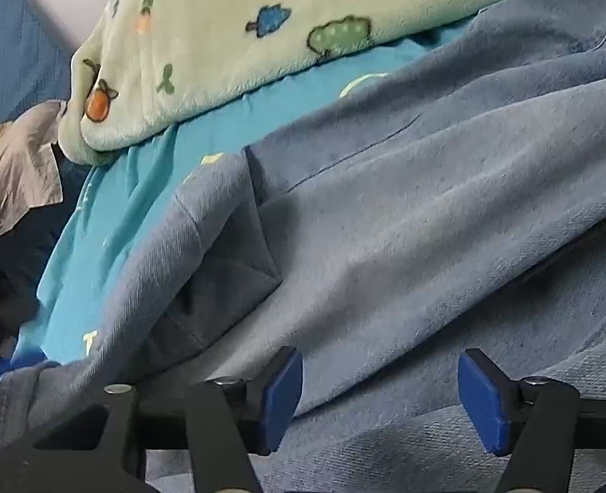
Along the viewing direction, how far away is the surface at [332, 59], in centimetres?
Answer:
49.1 cm
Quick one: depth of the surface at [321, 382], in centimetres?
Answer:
22.3 cm
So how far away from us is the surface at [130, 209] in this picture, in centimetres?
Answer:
50.3 cm
